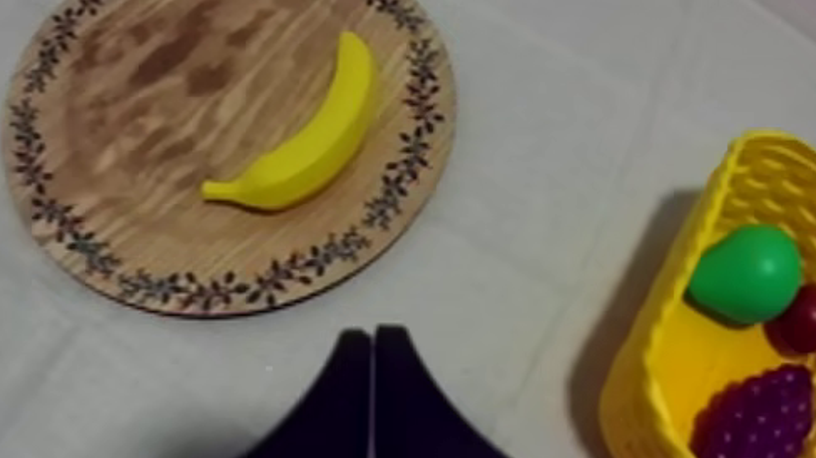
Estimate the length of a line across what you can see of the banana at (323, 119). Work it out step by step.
Real span ≈ 12.0 cm
Endpoints: (245, 207), (375, 63)
Span in the image = sqrt((375 - 245)^2 + (207 - 63)^2) = 194 px
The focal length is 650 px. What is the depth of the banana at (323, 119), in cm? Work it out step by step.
Depth = focal length * real span / span in the image = 650 * 12.0 / 194 = 40.2 cm
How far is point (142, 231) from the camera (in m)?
0.360
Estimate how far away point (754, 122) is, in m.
0.473
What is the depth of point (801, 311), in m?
0.361
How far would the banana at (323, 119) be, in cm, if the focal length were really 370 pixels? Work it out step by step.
Depth = focal length * real span / span in the image = 370 * 12.0 / 194 = 22.9 cm
